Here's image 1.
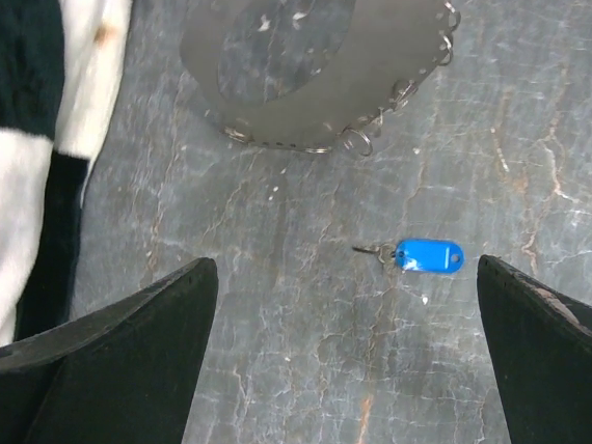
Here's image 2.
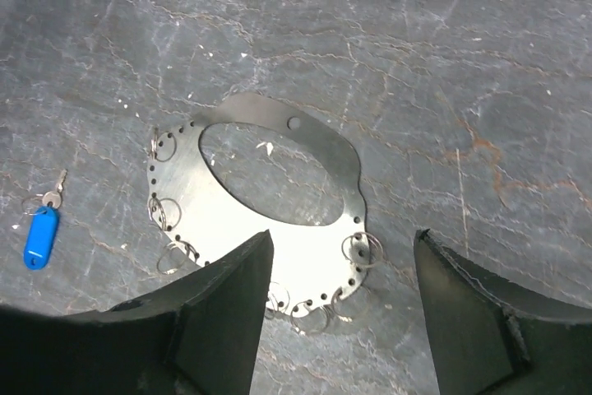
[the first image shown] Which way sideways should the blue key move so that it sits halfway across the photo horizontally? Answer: Left.
